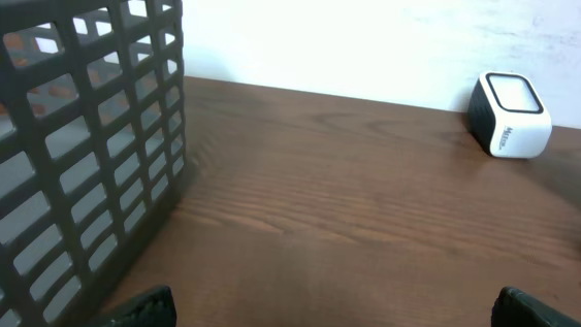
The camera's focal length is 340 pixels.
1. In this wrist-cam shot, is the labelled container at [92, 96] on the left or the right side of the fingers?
Left
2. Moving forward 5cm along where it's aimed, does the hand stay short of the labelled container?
Yes
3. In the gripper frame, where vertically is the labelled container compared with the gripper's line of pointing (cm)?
3.7cm up
